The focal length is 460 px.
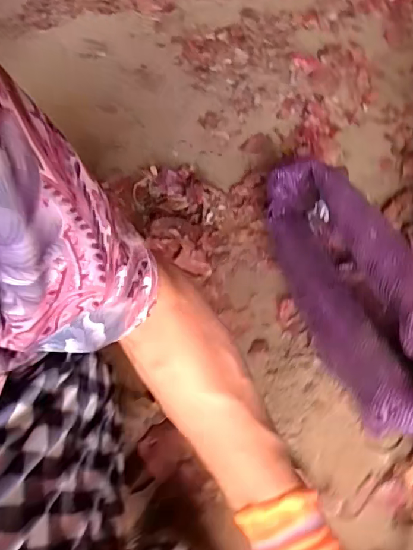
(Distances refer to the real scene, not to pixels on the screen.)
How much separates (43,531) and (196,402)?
0.11 meters

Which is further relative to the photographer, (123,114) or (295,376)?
(123,114)

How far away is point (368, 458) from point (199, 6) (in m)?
1.26

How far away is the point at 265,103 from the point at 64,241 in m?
0.89

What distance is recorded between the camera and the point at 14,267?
0.20 metres

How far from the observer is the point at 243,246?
768mm

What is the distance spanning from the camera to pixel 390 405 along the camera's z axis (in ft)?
1.65

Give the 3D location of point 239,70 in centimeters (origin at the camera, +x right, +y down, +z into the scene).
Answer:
(8.7, -45.9, 108.2)

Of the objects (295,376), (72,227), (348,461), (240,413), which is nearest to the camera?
(72,227)

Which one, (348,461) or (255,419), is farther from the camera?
(348,461)

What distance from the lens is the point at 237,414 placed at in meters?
0.30

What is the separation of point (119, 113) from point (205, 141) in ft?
0.82

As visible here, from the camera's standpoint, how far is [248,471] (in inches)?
11.54

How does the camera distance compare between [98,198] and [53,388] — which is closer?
[98,198]

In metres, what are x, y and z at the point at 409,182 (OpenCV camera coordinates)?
(0.374, -0.169, 0.800)

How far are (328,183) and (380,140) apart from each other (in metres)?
0.34

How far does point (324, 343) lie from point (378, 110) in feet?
1.91

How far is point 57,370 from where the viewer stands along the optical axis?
321 millimetres

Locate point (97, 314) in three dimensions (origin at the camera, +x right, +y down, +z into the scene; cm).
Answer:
(-5.5, 2.2, 25.6)

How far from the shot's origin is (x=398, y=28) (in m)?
1.06

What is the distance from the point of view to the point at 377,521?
49.6 centimetres

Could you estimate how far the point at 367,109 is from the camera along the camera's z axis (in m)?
0.94

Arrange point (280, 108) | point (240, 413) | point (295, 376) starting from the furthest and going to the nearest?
1. point (280, 108)
2. point (295, 376)
3. point (240, 413)
